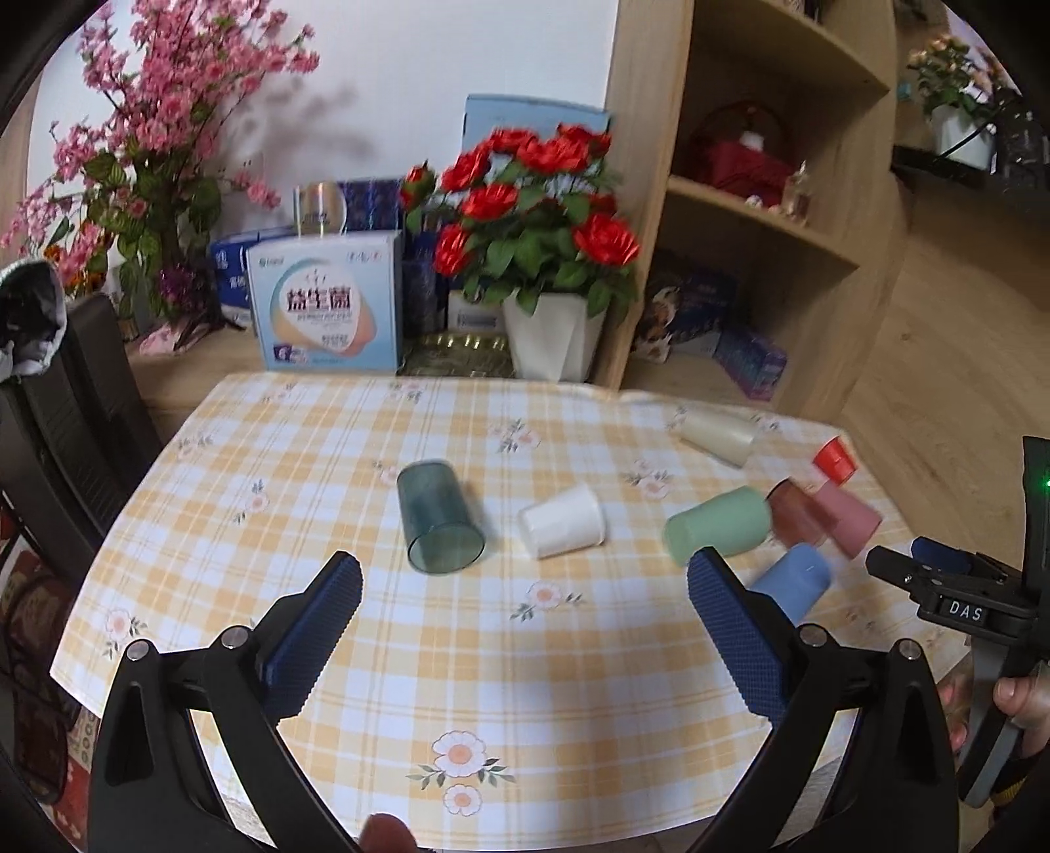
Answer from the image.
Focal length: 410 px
Facing the lens head-on, would the blue-white box @ column 329, row 302 be off to your right or left?
Right.

Which fits the blank to make this false, closer to or farther from: 'the white vase is ___ the camera than the teal cup'?
Closer to.

